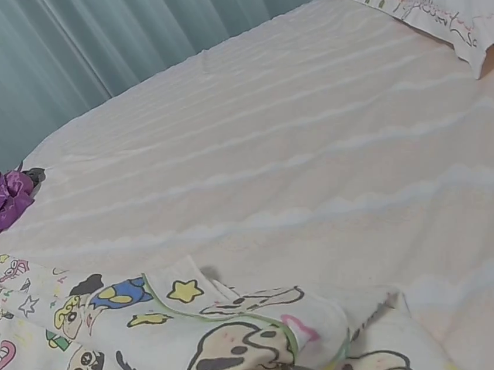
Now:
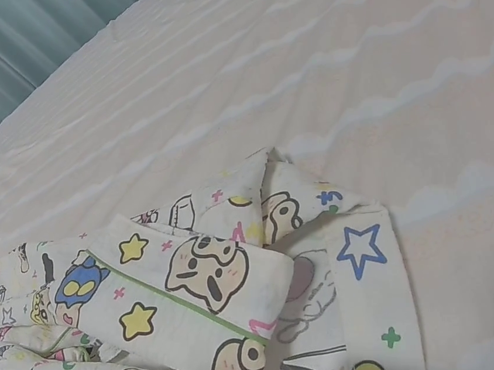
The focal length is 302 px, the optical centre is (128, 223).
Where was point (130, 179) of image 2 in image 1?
[193, 245]
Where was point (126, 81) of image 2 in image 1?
[210, 120]
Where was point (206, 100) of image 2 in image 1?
[307, 178]
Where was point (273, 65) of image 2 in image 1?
[399, 159]
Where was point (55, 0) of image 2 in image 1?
[152, 16]
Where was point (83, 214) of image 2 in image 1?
[126, 266]
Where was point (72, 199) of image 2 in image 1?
[119, 241]
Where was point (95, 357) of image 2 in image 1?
out of view
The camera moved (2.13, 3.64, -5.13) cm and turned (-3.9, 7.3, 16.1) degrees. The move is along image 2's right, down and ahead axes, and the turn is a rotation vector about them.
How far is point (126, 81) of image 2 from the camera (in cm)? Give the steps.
Same point in image 1: (210, 120)
Lens distortion: too large to triangulate
Estimated depth ≈ 49.5 cm
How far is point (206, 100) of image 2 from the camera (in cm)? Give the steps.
Same point in image 1: (307, 178)
Lens distortion: too large to triangulate
Estimated depth ≈ 29.0 cm
